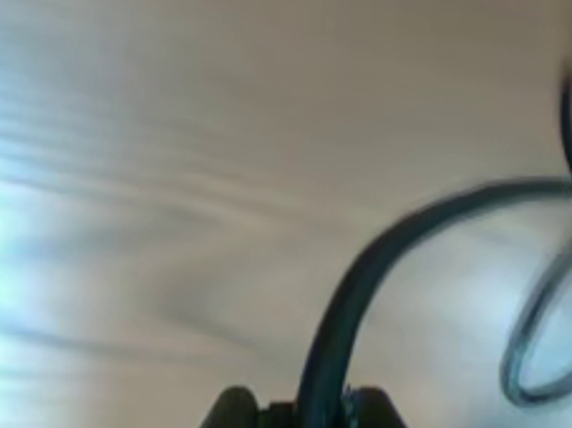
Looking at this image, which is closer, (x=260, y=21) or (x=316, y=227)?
(x=260, y=21)

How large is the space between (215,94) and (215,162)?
31mm

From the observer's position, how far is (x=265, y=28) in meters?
0.309

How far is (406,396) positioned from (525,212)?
0.414 feet

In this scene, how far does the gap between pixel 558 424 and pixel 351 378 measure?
0.653 ft

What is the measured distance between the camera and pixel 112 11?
281mm

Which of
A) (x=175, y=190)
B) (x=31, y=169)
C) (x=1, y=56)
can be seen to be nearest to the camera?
(x=1, y=56)

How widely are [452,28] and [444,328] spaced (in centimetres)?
17.9

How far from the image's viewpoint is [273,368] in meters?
0.414

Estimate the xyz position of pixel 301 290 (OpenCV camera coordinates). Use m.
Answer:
(0.007, 0.036, 0.392)

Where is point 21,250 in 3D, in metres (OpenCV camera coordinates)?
(-0.101, 0.014, 0.319)

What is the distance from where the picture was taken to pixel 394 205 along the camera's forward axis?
0.387m

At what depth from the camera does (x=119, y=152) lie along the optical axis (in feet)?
1.025

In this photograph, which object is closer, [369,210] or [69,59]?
[69,59]

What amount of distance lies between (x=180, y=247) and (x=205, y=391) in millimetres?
89

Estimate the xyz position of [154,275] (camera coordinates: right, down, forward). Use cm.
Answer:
(-5.5, 2.6, 35.2)

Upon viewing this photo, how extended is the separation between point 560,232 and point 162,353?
22.6 cm

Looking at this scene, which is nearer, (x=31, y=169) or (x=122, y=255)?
(x=31, y=169)

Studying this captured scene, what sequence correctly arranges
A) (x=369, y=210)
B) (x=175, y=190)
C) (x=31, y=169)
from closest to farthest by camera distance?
(x=31, y=169)
(x=175, y=190)
(x=369, y=210)

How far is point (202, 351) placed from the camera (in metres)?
0.387

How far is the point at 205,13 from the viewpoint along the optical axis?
0.295 metres

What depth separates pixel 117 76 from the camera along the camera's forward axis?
29.5cm

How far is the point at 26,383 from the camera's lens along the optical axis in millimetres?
356
